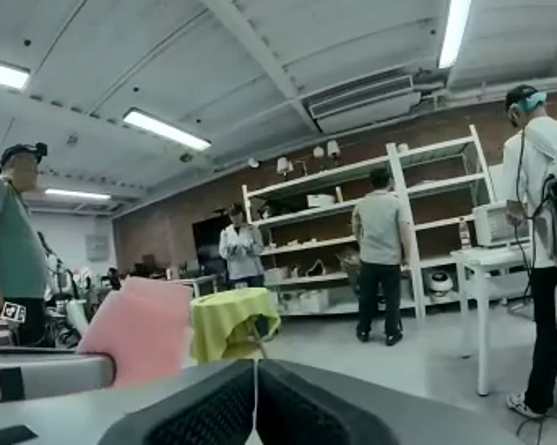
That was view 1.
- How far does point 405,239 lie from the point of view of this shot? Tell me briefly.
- I'd estimate 6.4 ft.
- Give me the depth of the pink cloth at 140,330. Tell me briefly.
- The camera is 0.5 ft from the pink cloth at 140,330.
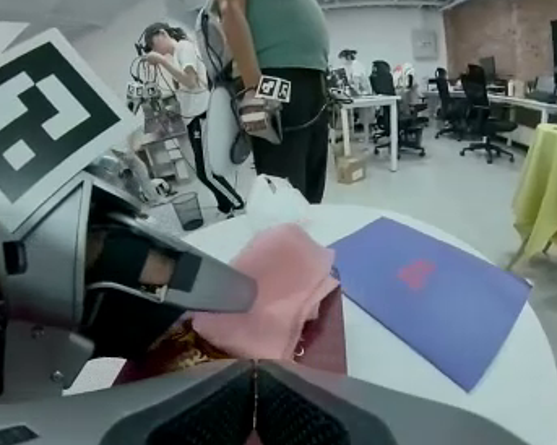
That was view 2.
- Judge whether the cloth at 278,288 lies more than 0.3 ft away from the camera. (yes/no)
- Yes.
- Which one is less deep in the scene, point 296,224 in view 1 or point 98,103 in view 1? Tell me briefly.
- It looks like point 98,103 in view 1 is nearer.
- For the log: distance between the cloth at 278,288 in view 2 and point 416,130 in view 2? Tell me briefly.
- That's roughly 11.9 ft.
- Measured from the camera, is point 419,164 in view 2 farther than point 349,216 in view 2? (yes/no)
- Yes.
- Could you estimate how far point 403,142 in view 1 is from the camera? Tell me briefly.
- 10.3 ft from the camera.
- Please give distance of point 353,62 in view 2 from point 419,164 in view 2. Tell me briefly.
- Estimated: 5.9 ft.
